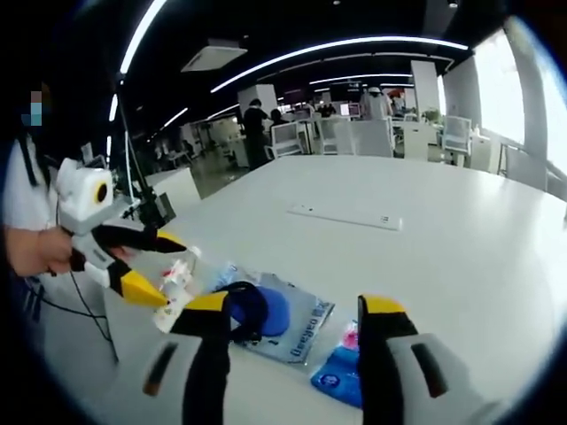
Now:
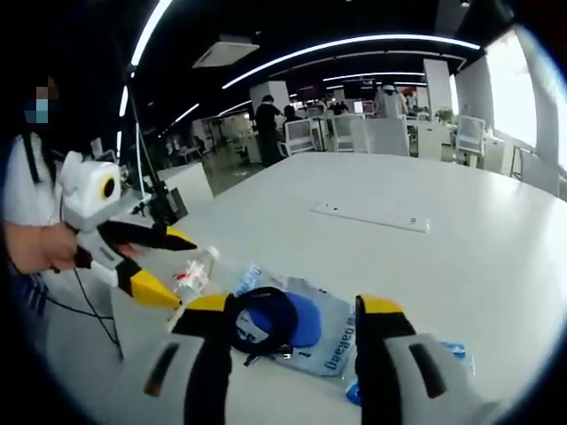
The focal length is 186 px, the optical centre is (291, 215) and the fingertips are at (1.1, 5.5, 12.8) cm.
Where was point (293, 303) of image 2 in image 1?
[265, 296]
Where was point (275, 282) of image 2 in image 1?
[250, 277]
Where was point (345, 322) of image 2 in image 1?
[310, 313]
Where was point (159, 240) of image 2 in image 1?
[150, 242]
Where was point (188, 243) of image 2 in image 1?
[177, 245]
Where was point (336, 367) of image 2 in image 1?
[300, 353]
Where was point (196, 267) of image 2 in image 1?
[179, 265]
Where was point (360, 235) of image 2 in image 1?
[333, 234]
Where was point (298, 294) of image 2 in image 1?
[270, 288]
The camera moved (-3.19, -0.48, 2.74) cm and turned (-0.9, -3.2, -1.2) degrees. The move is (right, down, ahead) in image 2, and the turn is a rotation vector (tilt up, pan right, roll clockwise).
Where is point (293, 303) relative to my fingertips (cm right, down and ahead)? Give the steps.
Same point in image 1: (265, 296)
Lens distortion: too large to triangulate
Depth by eye ~ 24.6 cm
Right of the camera ~ 0.4 cm
Down from the camera ~ 12.7 cm
Offset = (right, down, depth) - fingertips = (0.4, 12.7, 24.6) - (1.1, 5.5, 12.8) = (-0.7, 7.2, 11.8) cm
Between the fingers? no
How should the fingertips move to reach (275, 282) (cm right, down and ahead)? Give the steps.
Same point in image 1: (250, 277)
Lens distortion: too large to triangulate
Depth by eye ~ 28.9 cm
Right of the camera ~ -2.5 cm
Down from the camera ~ 10.9 cm
Offset = (right, down, depth) - fingertips = (-2.5, 10.9, 28.9) - (1.1, 5.5, 12.8) = (-3.6, 5.4, 16.1) cm
Between the fingers? no
